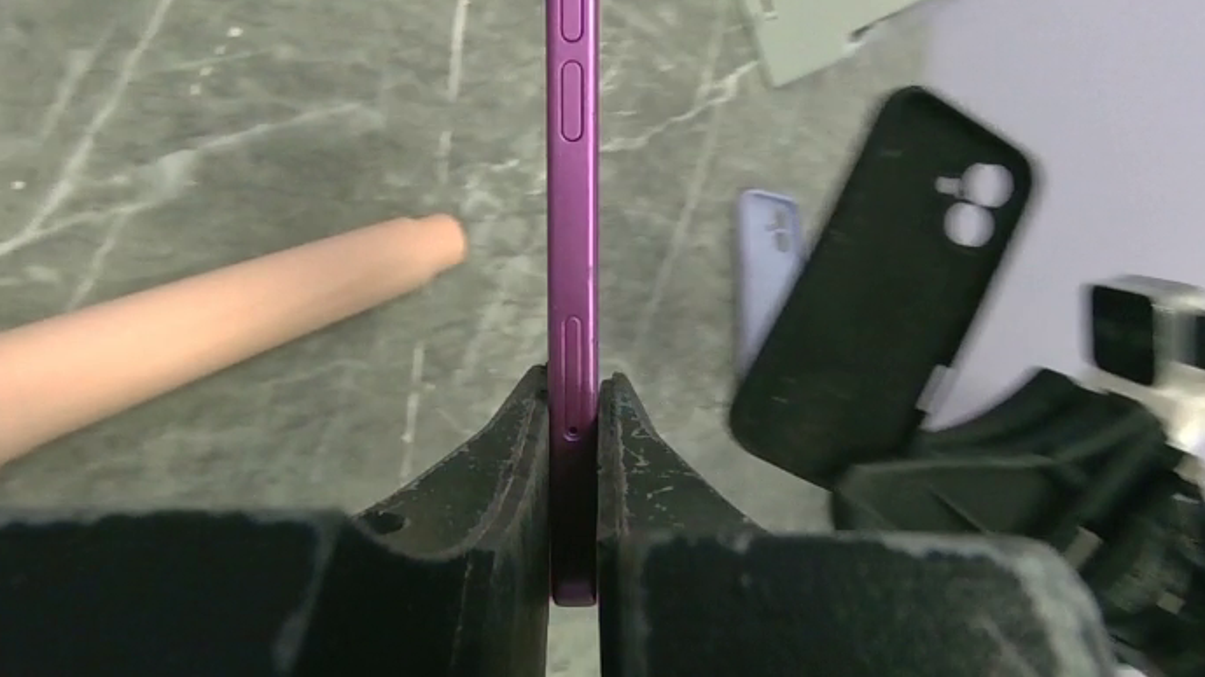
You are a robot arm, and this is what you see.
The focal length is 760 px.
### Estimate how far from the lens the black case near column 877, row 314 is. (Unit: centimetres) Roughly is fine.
28 centimetres

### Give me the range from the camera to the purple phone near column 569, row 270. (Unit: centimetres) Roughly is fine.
11 centimetres

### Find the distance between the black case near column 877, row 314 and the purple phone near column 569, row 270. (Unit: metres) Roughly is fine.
0.20 metres

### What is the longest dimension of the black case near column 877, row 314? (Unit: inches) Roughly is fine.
6 inches

